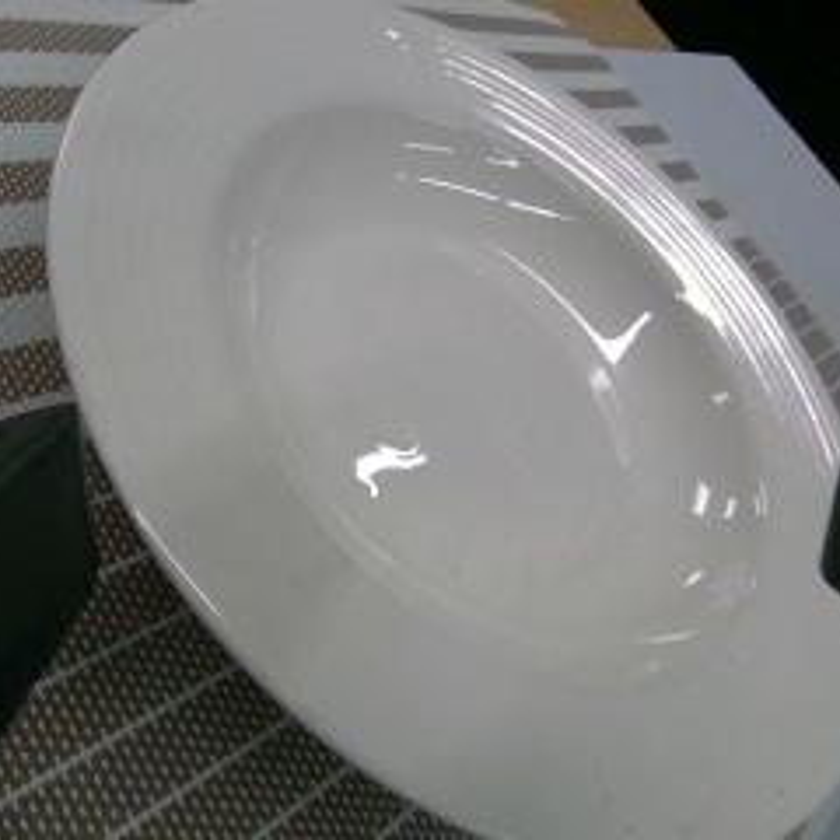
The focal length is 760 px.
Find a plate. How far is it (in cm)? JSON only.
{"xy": [467, 428], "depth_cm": 18.8}
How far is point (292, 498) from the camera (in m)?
0.128
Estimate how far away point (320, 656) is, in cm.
10.8
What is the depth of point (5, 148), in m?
0.169
